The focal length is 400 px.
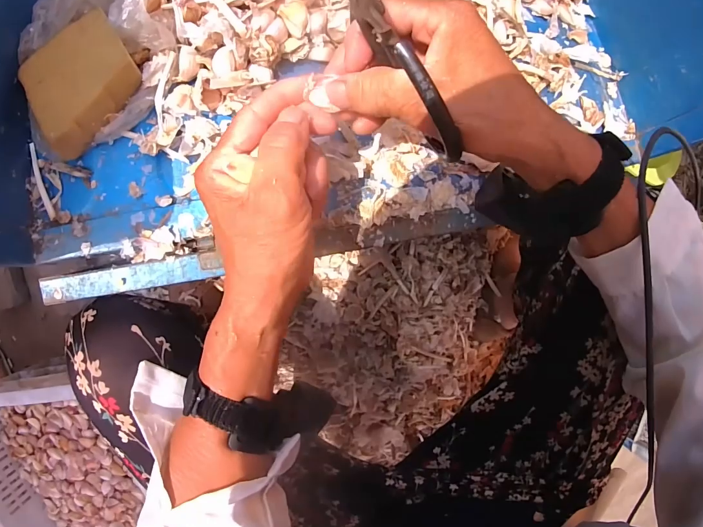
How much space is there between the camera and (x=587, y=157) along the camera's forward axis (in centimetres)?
17.0

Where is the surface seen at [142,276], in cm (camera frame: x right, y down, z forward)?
(-15.1, 1.3, 26.1)

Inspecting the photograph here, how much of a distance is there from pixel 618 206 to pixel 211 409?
0.252m

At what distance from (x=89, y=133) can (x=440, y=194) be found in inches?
10.85

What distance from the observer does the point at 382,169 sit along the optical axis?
0.286m

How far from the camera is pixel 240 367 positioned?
8.28 inches

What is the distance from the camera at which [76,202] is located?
0.830 ft

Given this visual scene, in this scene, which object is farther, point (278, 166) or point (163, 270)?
point (163, 270)

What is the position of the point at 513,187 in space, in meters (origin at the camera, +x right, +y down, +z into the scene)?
(0.103, -0.046, 0.234)

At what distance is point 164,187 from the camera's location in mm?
267

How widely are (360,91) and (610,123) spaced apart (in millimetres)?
298

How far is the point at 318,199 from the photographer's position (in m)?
0.219

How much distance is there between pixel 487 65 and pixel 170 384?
267 millimetres

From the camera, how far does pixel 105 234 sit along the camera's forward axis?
257mm

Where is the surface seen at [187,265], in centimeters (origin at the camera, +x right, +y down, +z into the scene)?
(-11.7, 0.4, 26.8)

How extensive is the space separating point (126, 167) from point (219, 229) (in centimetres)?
12.8

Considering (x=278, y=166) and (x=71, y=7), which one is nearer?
(x=278, y=166)

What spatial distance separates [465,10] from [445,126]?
62 millimetres

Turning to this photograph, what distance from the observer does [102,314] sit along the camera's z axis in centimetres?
23.9

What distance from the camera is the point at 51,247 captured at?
0.812 feet
